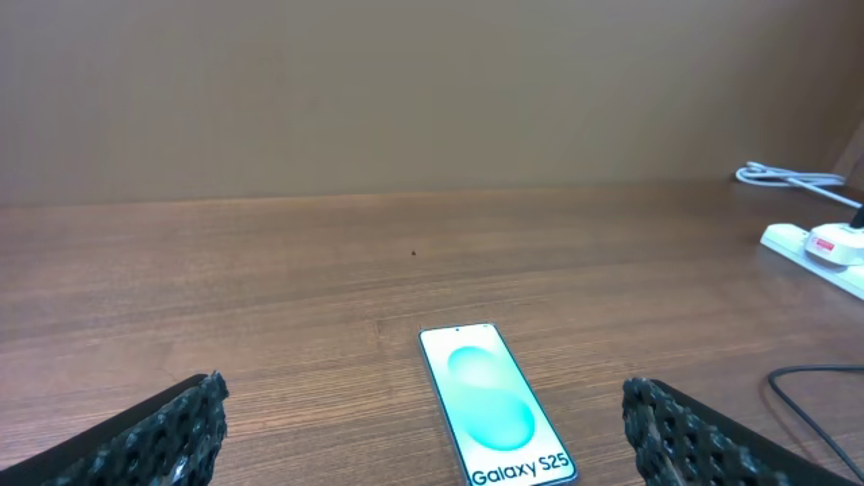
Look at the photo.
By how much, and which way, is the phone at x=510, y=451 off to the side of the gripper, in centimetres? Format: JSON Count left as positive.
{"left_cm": -5.0}
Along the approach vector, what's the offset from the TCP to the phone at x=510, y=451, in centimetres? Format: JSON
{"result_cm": 11.9}
